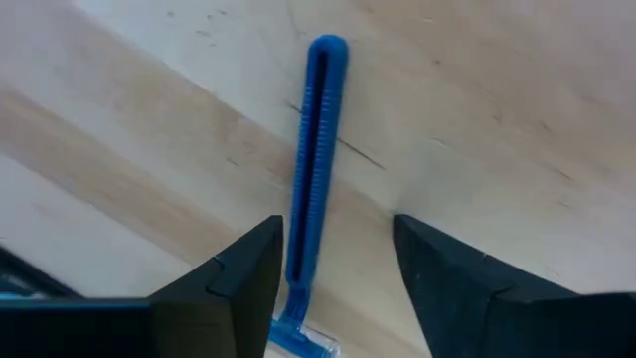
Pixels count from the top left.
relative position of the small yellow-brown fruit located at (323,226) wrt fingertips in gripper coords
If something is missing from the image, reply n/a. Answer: n/a
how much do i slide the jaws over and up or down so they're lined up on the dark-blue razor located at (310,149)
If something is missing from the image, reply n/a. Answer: left 12 millimeters, up 31 millimeters
